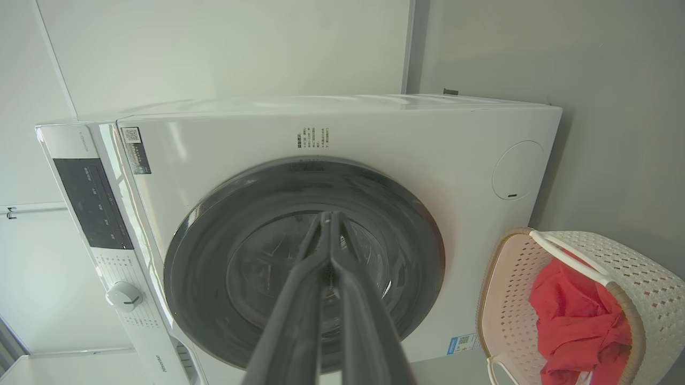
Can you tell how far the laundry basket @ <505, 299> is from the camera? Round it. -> Approximately 49 centimeters.
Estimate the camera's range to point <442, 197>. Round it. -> Its depth is about 47 centimeters.
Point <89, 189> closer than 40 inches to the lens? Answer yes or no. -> yes
